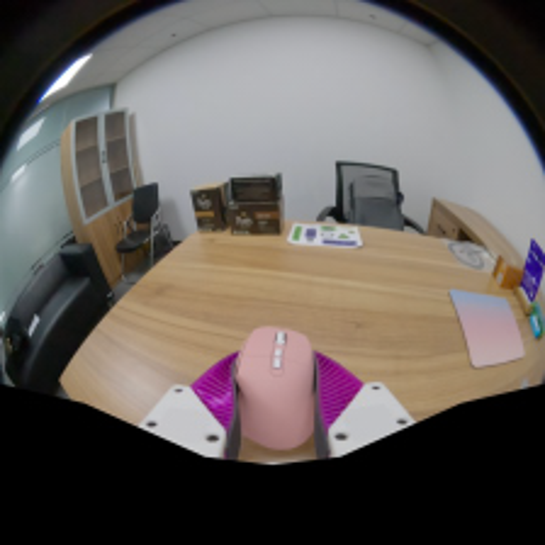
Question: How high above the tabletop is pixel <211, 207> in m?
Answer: 0.087

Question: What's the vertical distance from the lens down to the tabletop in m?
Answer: 0.255

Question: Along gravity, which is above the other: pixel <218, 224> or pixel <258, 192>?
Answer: pixel <258, 192>

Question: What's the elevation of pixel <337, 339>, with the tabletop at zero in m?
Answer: 0.000

